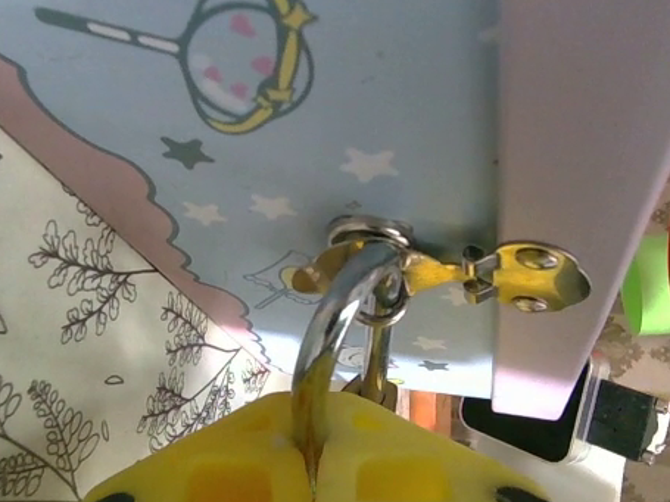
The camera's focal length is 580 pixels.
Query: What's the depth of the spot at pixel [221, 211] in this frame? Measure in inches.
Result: The spot at pixel [221, 211] sits 3.3 in from the camera.
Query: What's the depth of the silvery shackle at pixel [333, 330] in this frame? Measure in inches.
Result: The silvery shackle at pixel [333, 330] sits 3.0 in from the camera.
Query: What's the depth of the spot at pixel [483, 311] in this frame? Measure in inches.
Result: The spot at pixel [483, 311] sits 4.2 in from the camera.
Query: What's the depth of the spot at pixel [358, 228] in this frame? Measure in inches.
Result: The spot at pixel [358, 228] sits 3.2 in from the camera.
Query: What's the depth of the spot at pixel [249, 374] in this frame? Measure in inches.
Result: The spot at pixel [249, 374] sits 5.8 in from the camera.
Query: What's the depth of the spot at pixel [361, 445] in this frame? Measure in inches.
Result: The spot at pixel [361, 445] sits 3.0 in from the camera.
